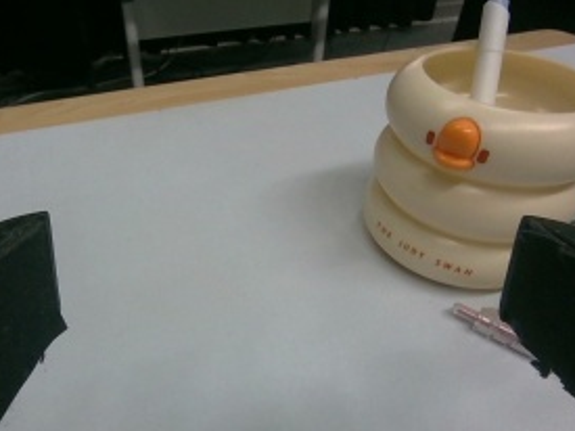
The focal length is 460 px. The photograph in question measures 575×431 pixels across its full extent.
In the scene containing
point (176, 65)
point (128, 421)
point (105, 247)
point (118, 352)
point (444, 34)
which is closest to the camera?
point (128, 421)

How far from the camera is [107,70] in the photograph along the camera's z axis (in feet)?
6.246

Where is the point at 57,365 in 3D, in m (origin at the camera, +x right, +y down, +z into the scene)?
(-0.103, 0.067, 0.194)

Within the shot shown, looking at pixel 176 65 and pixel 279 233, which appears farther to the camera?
pixel 176 65

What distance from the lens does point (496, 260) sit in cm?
23.0

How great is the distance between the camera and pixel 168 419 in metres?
0.181

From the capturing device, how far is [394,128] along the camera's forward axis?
22.8 centimetres

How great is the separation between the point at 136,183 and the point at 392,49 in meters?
2.234

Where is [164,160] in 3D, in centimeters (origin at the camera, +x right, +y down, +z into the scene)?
(-9.1, -4.1, 32.7)

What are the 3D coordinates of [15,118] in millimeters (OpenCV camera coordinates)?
(-255, -91, 399)

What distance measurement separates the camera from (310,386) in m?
0.199

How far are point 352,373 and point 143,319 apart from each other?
4.01 inches

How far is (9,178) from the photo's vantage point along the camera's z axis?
0.971 ft

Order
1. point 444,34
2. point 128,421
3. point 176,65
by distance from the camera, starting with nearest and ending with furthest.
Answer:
point 128,421 < point 176,65 < point 444,34

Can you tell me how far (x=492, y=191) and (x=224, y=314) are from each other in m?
0.135

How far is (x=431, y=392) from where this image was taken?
0.203m

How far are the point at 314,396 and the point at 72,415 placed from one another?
0.101 m

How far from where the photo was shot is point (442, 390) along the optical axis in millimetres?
204

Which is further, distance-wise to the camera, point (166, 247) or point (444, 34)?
point (444, 34)

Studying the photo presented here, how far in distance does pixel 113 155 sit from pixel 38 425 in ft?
0.671

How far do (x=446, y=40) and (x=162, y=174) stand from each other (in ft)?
8.111

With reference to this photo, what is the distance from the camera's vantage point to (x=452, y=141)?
197 mm

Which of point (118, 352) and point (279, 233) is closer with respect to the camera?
point (118, 352)
